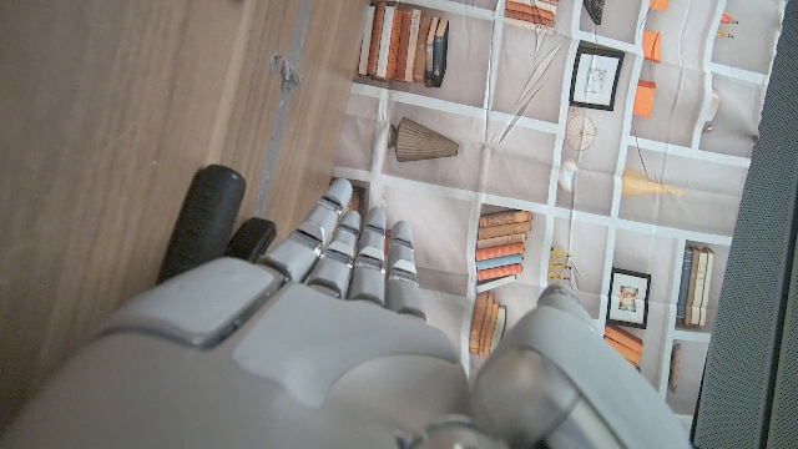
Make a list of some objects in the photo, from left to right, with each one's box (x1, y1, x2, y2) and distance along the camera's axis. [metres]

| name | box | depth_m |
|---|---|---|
| black cylindrical handle | [157, 165, 246, 283] | 0.143 |
| bookshelf print fabric | [333, 0, 784, 392] | 0.528 |

